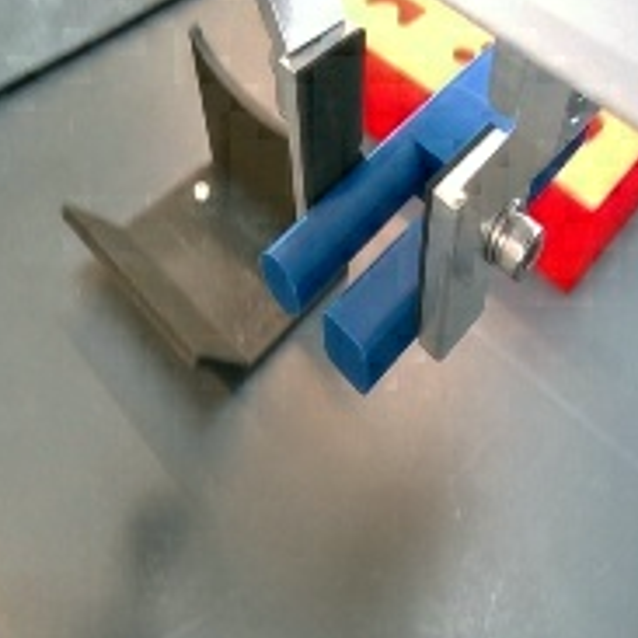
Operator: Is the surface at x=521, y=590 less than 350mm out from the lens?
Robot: yes
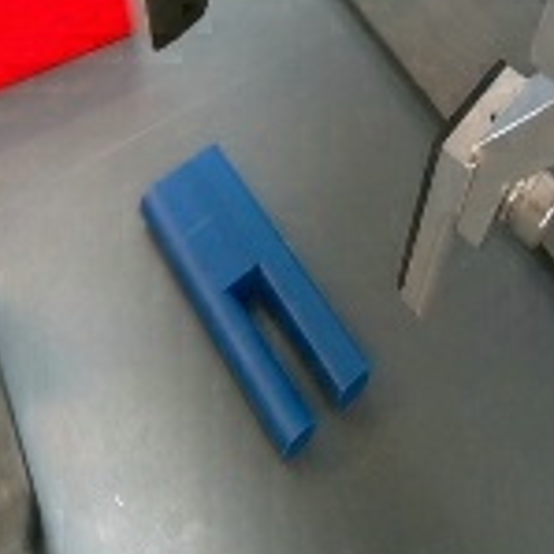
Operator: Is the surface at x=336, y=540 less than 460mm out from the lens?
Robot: yes
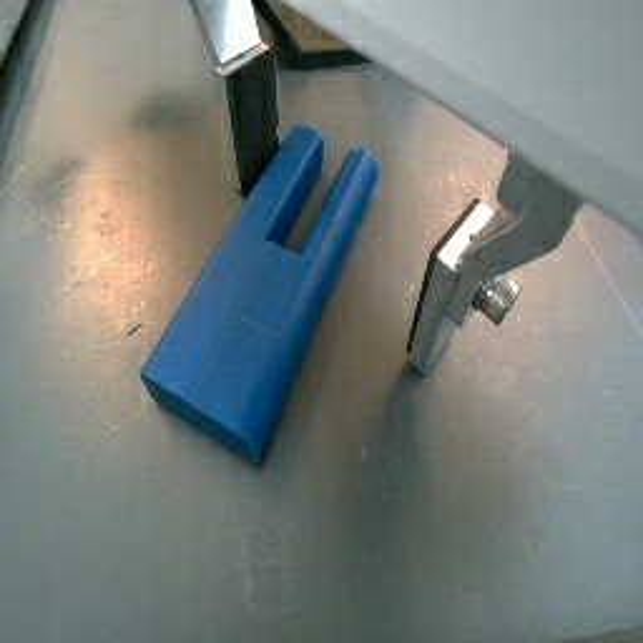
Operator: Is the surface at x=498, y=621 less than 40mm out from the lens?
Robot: no
